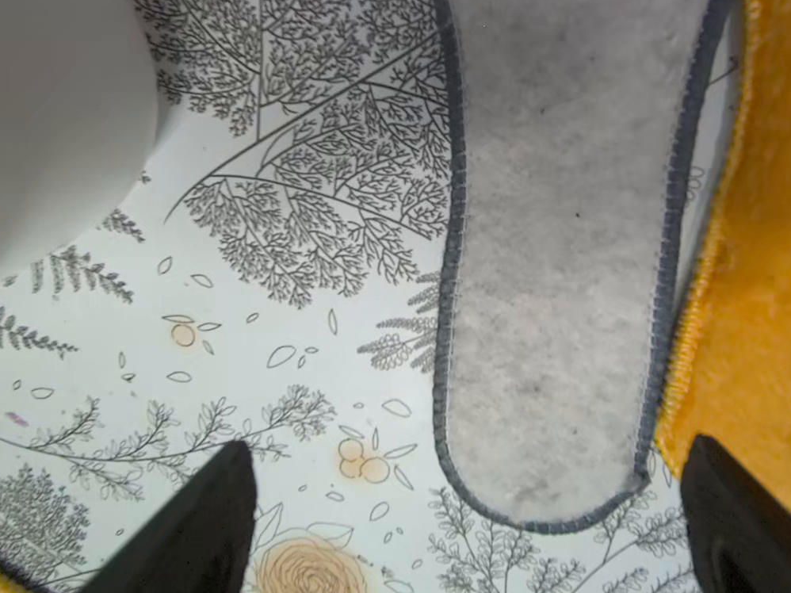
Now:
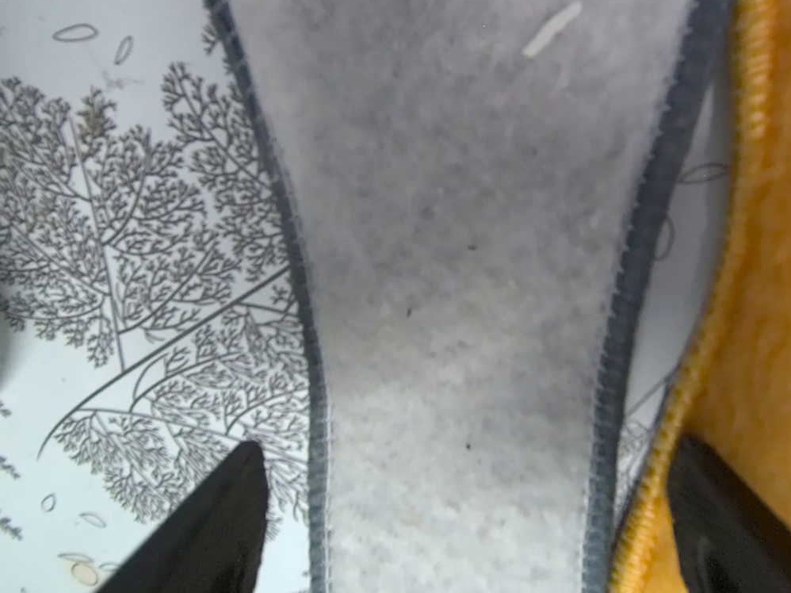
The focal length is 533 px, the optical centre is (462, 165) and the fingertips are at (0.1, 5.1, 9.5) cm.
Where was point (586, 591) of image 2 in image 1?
[655, 339]
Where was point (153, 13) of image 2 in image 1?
out of view
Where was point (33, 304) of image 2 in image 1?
[192, 81]
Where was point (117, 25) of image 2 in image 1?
out of view
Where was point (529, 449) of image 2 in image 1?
[620, 218]
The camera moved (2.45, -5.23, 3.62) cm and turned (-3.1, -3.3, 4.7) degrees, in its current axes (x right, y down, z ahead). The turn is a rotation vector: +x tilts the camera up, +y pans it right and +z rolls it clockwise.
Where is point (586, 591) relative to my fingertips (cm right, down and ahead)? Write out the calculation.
In image 1: (655, 339)
Lens distortion: small
With the camera's turn undone = (655, 339) rotated by (3.1, 3.3, -4.7) degrees = (700, 294)
Shift in y = 294 - 591 = -297 px
Pixels from centre = 294 - 165 = 129 px
Depth = (focal length × move down - pixels from centre × move ahead) / shift = (533 × (-5.23) - 129 × 3.62) / (-297) = (-2787.59 - 466.98) / (-297) = -3254.57 / (-297) = 11.0 cm
Right of the camera ≈ 2.6 cm
Down from the camera ≈ 8.2 cm
Offset = (right, down, depth) - fingertips = (2.6, 8.2, 11.0) - (0.1, 5.1, 9.5) = (2.5, 3.1, 1.5) cm
Between the fingers? no
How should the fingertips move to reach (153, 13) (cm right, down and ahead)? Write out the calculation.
In image 1: out of view, so can't triangulate
Depth ≈ 9.2 cm
Right of the camera = (x - centre x) × depth / focal length = (153 - 462) × 9.2 / 533 = -5.3 cm
Down from the camera = (y - centre y) × depth / focal length = (13 - 165) × 9.2 / 533 = -2.6 cm
Offset = (right, down, depth) - fingertips = (-5.3, -2.6, 9.2) - (0.1, 5.1, 9.5) = (-5.4, -7.7, -0.3) cm
Between the fingers? no
